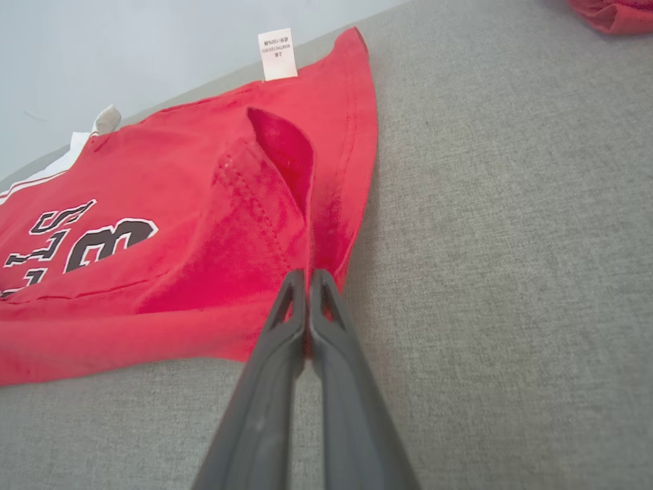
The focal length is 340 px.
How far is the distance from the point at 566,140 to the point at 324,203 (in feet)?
0.343

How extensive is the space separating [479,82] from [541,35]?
48 mm

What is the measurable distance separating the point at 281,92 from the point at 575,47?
17.1cm

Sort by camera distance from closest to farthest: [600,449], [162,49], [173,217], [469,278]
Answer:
[600,449] < [469,278] < [173,217] < [162,49]

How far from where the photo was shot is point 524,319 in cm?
10.9

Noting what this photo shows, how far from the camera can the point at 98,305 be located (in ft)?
0.541

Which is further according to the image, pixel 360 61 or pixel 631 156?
pixel 360 61

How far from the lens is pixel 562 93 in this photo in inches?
5.99

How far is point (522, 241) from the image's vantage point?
12.3cm

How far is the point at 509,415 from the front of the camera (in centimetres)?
9.8

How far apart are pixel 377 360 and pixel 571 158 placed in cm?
11.1

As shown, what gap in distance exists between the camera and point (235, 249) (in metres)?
0.136

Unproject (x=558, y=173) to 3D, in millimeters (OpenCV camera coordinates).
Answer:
(92, -28, 132)

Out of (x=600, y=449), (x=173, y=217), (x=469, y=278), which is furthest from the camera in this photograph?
(x=173, y=217)

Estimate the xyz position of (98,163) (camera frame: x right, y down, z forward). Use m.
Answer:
(-0.189, -0.067, 0.269)

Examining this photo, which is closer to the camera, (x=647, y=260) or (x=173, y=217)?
(x=647, y=260)

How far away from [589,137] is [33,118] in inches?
34.93

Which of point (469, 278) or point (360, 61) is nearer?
point (469, 278)

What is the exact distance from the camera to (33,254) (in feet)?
0.703

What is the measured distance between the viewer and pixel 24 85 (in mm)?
579

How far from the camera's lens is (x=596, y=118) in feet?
0.458

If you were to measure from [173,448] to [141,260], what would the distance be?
9.4 centimetres

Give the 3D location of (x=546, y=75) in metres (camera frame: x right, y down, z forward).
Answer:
(0.107, -0.083, 0.162)
